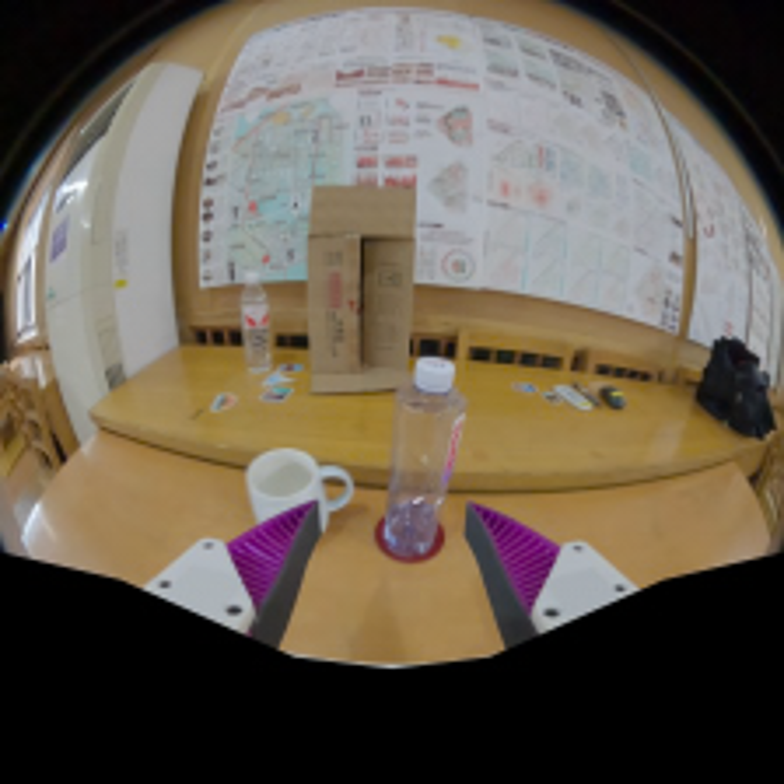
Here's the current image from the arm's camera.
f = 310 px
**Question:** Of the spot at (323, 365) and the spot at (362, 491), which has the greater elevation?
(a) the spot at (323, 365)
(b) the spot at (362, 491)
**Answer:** a

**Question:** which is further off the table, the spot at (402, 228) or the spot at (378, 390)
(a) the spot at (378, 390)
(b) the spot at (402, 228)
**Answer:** b

